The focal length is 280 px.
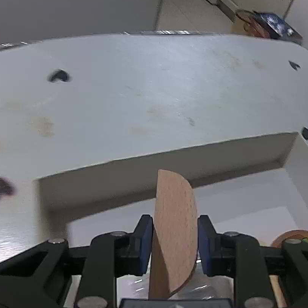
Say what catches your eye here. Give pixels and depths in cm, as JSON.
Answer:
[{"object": "flat brown wooden paddle", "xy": [173, 230], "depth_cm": 14.0}, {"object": "white open box", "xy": [176, 160], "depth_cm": 24.3}]

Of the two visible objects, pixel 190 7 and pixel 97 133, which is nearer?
pixel 97 133

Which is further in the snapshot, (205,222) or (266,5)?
(266,5)

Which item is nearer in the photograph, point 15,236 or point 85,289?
point 85,289

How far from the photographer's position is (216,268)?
96 millimetres

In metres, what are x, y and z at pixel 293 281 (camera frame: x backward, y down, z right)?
(-0.073, 0.040, 0.042)

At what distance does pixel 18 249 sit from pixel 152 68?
0.935 ft

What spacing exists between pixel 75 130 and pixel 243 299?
0.264 m

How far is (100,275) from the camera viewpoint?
76mm

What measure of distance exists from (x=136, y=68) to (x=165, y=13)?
1997mm

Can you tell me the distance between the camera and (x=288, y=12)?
62.12 inches

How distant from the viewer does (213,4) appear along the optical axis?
2.369 m

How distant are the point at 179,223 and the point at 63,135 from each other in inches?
7.51

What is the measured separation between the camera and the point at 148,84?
0.358m

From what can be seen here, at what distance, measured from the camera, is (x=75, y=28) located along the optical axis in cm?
96.1

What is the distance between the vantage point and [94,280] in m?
0.073

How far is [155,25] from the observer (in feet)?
3.542

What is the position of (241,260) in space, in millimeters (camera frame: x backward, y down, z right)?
(-81, 34, 27)
